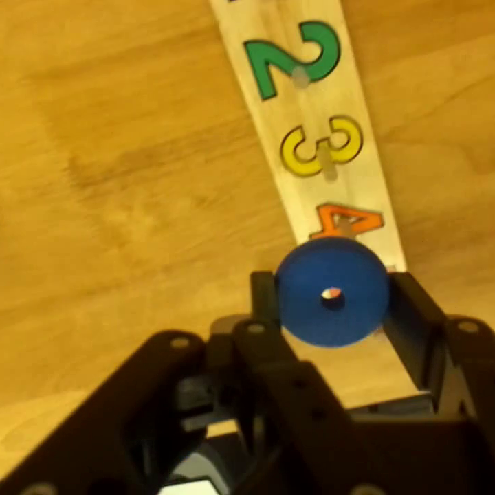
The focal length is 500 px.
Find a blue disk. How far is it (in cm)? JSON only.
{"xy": [333, 267], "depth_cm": 15.8}
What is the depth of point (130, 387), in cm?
10.1
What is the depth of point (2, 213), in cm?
28.7
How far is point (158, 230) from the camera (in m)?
0.290
